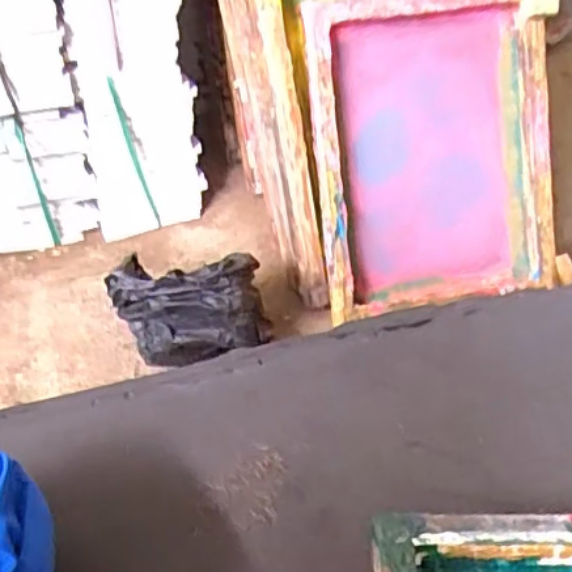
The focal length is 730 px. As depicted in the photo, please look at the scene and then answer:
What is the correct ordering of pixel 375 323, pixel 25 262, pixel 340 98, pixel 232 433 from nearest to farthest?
pixel 232 433 → pixel 375 323 → pixel 340 98 → pixel 25 262

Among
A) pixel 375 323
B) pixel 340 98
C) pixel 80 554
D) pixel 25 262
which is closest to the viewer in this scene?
pixel 80 554

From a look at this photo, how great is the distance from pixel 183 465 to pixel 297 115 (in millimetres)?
448

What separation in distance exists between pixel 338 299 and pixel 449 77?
0.292m

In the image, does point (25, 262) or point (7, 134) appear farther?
point (25, 262)

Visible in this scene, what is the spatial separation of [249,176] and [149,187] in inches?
6.41

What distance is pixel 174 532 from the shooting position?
0.657 metres

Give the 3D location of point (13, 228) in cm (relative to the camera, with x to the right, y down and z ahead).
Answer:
(-39.6, -8.2, 106.6)

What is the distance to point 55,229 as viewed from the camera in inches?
42.18

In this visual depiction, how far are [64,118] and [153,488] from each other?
1.764ft

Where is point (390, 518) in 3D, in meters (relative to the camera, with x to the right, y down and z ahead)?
(0.093, 0.208, 0.640)

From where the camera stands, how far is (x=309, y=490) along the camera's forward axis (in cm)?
68.6

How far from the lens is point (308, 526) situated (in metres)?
0.661

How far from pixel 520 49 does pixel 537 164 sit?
0.443ft

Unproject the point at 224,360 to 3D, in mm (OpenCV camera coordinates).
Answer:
(-68, 83, 803)

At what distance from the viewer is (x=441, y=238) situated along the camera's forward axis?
0.946 m

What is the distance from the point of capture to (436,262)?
0.952 m

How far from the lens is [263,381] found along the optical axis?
76.5 cm

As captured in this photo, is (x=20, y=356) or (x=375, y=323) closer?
(x=375, y=323)

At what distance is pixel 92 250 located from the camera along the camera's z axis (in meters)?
1.069

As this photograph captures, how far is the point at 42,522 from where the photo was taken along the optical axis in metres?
0.537

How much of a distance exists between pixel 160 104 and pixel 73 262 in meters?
0.253

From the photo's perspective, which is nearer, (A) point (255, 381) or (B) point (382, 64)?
(A) point (255, 381)
